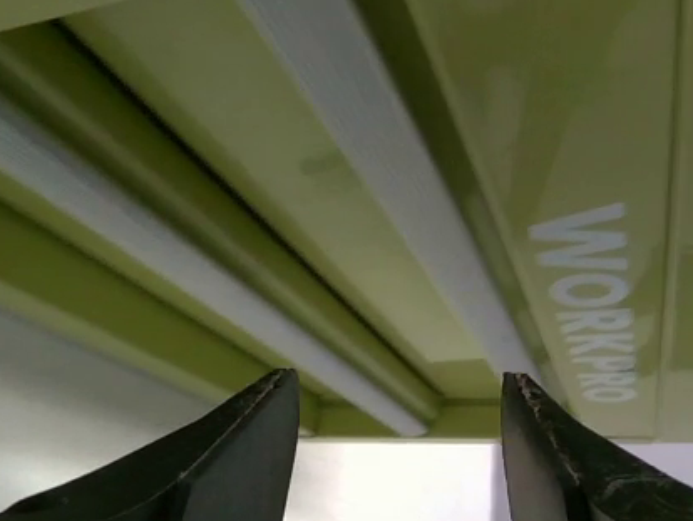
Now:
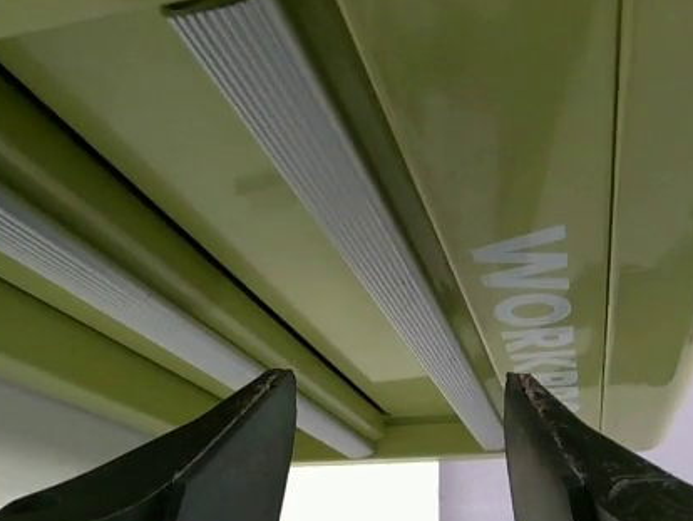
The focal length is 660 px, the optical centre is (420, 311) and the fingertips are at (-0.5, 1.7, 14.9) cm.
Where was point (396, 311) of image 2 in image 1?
[452, 290]
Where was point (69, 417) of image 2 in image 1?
[137, 383]
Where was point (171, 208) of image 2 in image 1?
[231, 182]
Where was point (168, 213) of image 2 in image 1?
[229, 187]
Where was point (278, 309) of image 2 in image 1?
[338, 286]
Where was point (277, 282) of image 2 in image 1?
[338, 259]
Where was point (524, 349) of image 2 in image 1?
[580, 331]
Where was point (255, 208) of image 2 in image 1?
[319, 188]
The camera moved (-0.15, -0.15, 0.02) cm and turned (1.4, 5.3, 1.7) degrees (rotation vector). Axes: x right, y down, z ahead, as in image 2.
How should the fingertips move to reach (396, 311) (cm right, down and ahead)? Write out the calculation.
In image 1: (452, 290)
Lens distortion: small
With the camera's turn undone = (452, 290) rotated by (-1.4, -5.3, -1.7) degrees = (391, 306)
Disparity in x = 391 − 396 = -5 px, too small to triangulate
Estimated depth ≈ 14.6 cm
Right of the camera = (x − centre x) × depth ÷ focal length = (396 − 420) × 14.6 ÷ 660 = -0.5 cm
Down from the camera = (y − centre y) × depth ÷ focal length = (311 − 311) × 14.6 ÷ 660 = 0.0 cm
From the fingertips = (right, down, depth) − fingertips = (-0.5, 0.0, 14.6) − (-0.5, 1.7, 14.9) = (0.0, -1.7, -0.3) cm
Between the fingers? maybe
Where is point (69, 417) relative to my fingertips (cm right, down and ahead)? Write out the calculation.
In image 1: (137, 383)
Lens distortion: small
With the camera's turn undone = (137, 383) rotated by (-1.4, -5.3, -1.7) degrees = (63, 413)
Disparity in x = 63 − 69 = -6 px, too small to triangulate
Estimated depth ≈ 22.4 cm
Right of the camera ≈ -12.1 cm
Down from the camera ≈ 3.7 cm
From the fingertips = (right, down, depth) − fingertips = (-12.1, 3.7, 22.4) − (-0.5, 1.7, 14.9) = (-11.6, 2.0, 7.5) cm
Between the fingers? no
